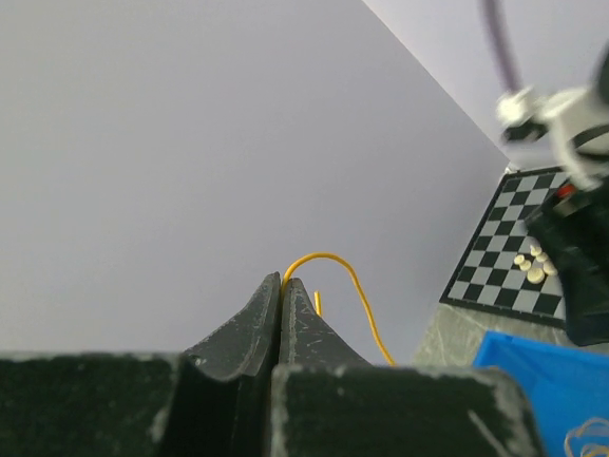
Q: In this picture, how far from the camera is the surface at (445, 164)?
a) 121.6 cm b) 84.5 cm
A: b)
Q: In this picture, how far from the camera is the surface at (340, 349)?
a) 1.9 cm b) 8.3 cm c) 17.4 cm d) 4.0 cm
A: b)
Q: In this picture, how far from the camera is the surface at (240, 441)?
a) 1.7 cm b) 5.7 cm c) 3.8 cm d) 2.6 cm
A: b)
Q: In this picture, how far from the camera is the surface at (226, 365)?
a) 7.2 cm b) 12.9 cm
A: a)
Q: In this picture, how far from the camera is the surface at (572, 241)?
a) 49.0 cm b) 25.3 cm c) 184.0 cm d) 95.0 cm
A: b)
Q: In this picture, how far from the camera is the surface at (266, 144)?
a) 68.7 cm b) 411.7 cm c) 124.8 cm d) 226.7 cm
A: a)
